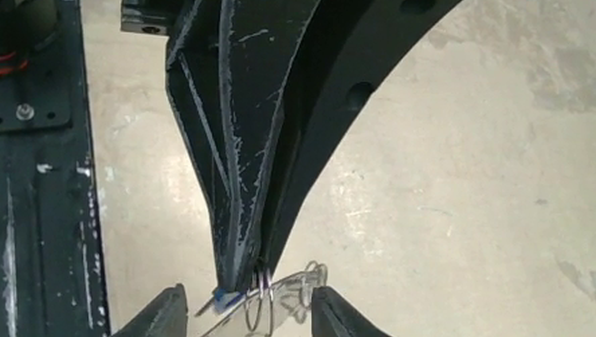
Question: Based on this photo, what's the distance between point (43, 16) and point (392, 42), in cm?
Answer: 39.1 cm

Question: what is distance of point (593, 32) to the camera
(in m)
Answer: 0.617 m

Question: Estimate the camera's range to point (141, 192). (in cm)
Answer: 45.3 cm

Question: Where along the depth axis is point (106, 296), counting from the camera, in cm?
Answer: 41.6 cm

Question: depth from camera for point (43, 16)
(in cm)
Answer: 45.0 cm

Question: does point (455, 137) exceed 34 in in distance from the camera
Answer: no

